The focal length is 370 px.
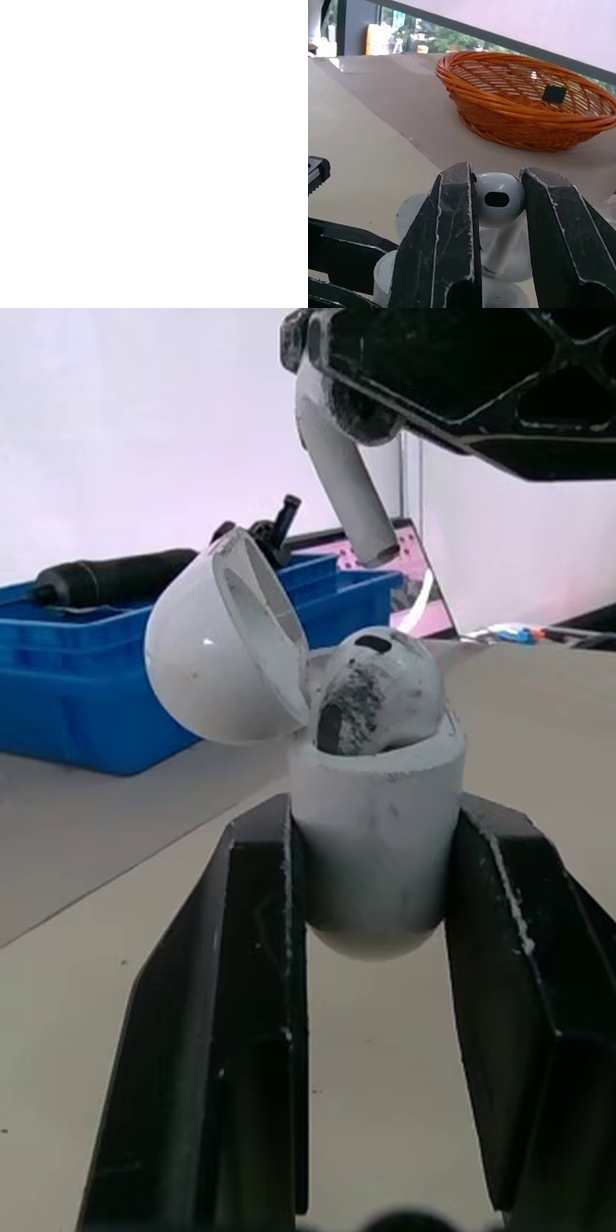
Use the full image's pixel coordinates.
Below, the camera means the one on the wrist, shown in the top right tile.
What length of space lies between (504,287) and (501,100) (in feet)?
1.066

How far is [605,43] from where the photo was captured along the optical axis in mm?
808

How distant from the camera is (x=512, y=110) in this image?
41.8cm

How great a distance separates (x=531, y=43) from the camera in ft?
3.014

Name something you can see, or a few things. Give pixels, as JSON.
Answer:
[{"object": "orange basket", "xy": [528, 102]}]

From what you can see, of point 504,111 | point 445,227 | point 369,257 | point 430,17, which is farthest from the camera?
point 430,17

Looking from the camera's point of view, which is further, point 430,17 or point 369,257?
point 430,17

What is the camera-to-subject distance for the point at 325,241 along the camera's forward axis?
14.9cm

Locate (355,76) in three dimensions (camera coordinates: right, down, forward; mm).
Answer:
(-180, -133, 621)

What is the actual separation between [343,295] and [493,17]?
3.133ft

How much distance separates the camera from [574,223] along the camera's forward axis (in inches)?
2.73

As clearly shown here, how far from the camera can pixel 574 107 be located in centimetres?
56.7

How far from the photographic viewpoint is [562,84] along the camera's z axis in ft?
1.990

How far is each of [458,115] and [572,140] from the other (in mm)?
173

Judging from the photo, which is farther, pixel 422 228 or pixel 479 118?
pixel 479 118

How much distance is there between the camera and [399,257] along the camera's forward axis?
6.4 cm

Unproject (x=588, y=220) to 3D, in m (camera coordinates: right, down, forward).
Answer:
(0.024, 0.013, 0.070)

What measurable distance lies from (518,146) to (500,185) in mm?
385
